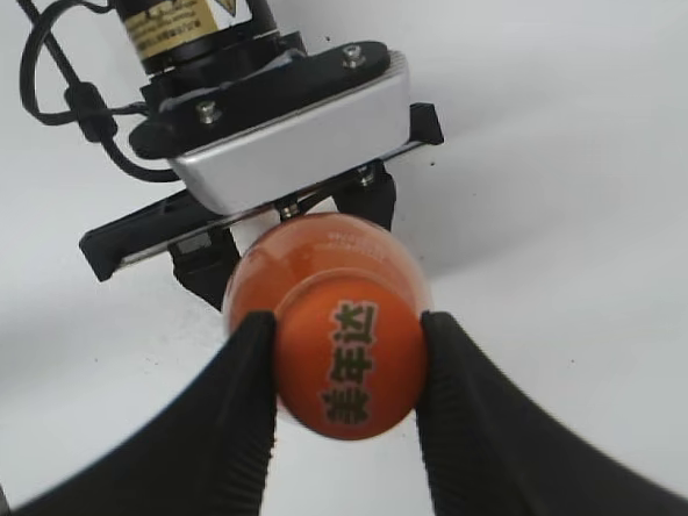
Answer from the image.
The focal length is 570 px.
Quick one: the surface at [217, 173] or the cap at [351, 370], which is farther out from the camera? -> The surface at [217, 173].
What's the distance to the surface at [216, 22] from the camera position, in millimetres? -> 199 mm.
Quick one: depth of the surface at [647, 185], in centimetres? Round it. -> 35 cm.
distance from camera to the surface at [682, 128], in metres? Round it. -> 0.35 m.
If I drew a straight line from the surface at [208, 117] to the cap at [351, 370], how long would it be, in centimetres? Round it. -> 9 cm.
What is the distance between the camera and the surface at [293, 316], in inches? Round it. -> 4 in.
